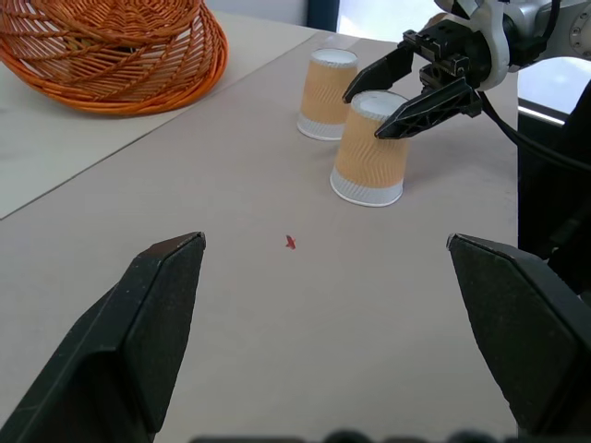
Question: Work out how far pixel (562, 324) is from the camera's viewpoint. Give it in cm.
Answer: About 6 cm from the camera.

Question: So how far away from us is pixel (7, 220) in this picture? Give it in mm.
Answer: I'd say 286 mm.

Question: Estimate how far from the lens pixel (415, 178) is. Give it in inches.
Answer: Roughly 14 in from the viewpoint.

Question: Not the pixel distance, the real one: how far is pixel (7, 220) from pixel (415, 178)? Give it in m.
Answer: They're about 0.36 m apart.

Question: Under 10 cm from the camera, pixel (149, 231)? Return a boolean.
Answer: false

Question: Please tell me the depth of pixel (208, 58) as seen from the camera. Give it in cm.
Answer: Roughly 47 cm from the viewpoint.

